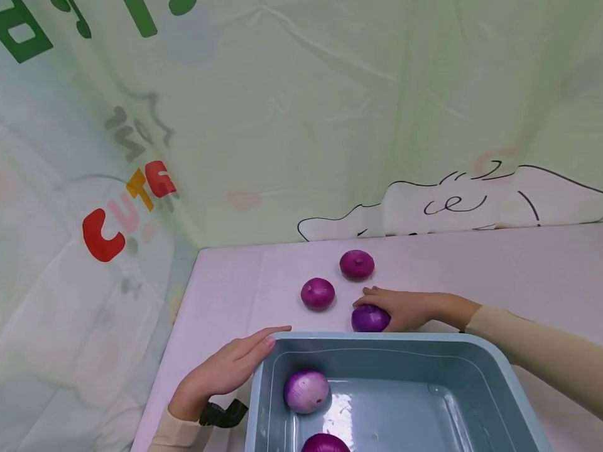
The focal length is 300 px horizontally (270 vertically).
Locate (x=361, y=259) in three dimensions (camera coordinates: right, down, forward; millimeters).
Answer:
(131, 82, 704)

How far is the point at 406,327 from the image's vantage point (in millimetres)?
545

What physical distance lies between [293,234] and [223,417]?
49.9 cm

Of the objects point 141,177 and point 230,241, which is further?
point 230,241

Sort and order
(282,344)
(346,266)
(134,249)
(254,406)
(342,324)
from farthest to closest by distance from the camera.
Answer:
1. (346,266)
2. (342,324)
3. (134,249)
4. (282,344)
5. (254,406)

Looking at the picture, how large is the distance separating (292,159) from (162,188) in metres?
0.319

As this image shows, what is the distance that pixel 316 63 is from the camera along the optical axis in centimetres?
45.1

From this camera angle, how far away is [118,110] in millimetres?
529

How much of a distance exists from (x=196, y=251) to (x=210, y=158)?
36.9 cm

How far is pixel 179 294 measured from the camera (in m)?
0.733

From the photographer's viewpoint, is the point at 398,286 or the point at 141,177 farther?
the point at 398,286

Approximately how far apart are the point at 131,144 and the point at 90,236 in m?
0.234

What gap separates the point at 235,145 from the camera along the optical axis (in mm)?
577

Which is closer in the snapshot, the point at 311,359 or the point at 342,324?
the point at 311,359

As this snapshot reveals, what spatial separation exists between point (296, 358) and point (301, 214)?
0.370m

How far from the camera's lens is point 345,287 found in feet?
2.346

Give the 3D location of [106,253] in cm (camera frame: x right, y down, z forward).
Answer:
(-35.1, 5.4, 49.2)

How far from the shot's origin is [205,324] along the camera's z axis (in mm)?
683

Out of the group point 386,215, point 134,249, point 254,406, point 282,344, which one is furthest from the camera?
point 386,215

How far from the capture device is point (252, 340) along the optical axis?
0.455 meters

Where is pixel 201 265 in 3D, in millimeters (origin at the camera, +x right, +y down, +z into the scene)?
(-287, 126, 826)

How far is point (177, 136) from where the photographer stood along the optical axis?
1.785 ft

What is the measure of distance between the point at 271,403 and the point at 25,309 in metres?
0.380
